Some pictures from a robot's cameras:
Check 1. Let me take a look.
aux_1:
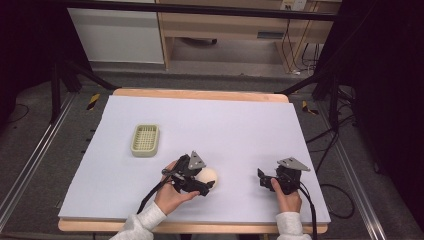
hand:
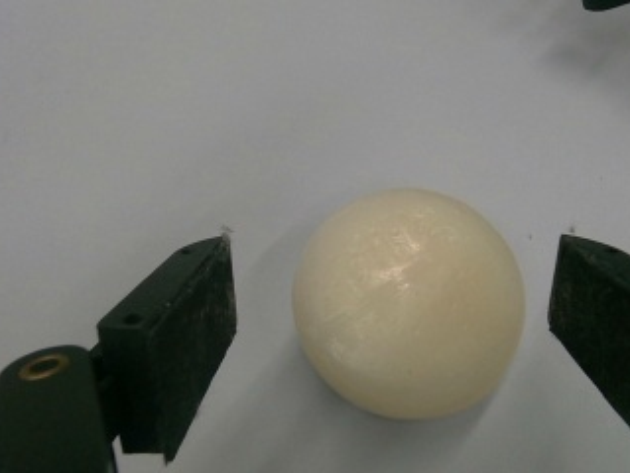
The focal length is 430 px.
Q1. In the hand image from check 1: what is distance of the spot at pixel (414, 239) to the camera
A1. 4.8in

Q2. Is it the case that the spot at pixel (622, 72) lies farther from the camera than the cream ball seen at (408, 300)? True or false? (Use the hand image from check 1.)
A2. True

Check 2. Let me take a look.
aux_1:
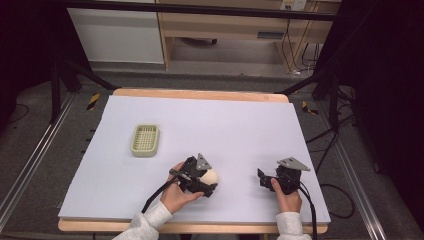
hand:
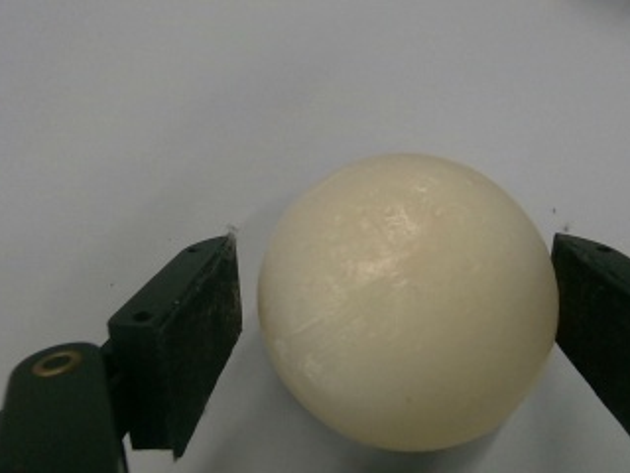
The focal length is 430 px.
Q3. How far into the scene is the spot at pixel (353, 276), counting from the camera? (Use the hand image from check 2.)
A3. 3.5in

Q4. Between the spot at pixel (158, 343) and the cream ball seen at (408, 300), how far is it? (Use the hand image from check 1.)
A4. 2.6in

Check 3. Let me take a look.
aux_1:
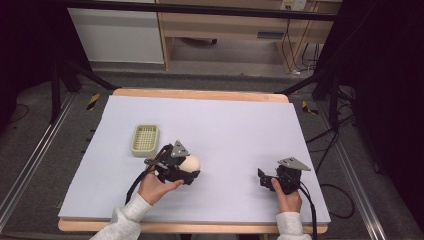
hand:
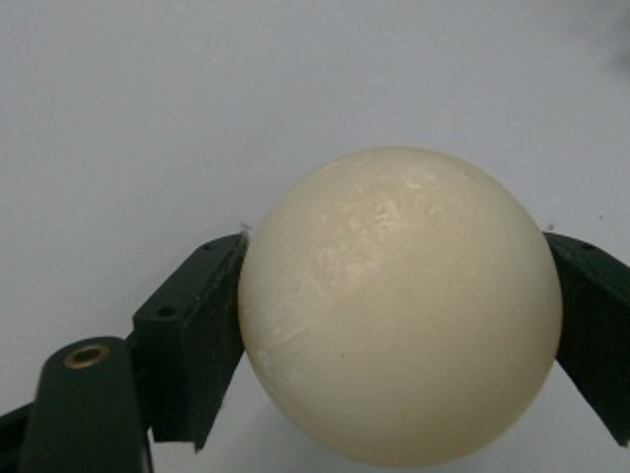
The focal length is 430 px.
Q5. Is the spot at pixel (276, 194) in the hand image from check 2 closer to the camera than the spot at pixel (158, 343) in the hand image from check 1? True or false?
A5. False

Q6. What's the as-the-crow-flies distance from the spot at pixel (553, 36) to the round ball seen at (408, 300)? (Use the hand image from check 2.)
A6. 5.4in

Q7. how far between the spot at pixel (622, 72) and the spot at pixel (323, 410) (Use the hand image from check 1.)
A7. 8.2in

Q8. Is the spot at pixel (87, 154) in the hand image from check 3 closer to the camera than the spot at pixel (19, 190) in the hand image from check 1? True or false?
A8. False

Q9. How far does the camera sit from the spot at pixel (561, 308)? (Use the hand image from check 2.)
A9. 3.4in

